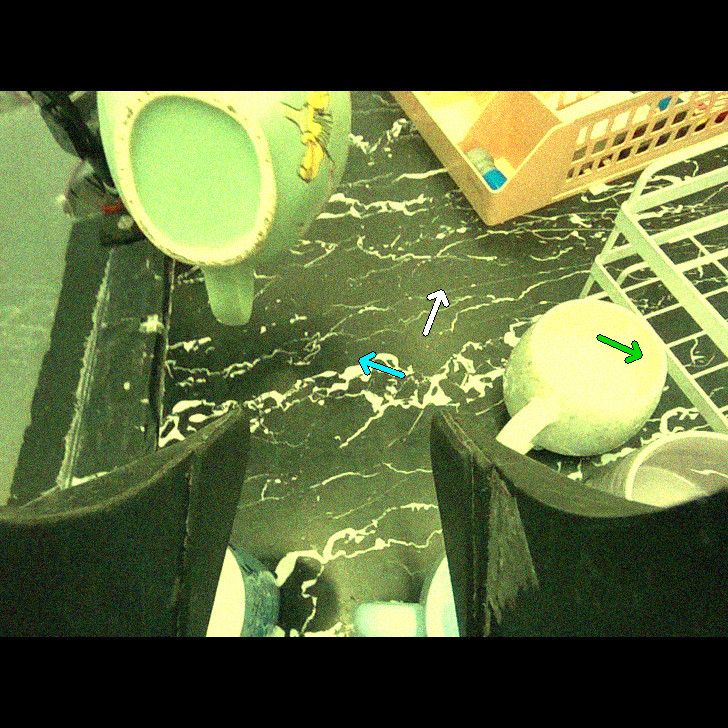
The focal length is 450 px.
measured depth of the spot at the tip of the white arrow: 41.3 centimetres
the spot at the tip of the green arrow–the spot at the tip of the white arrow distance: 18.0 centimetres
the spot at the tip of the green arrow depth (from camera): 27.6 centimetres
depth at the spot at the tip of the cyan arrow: 39.2 centimetres
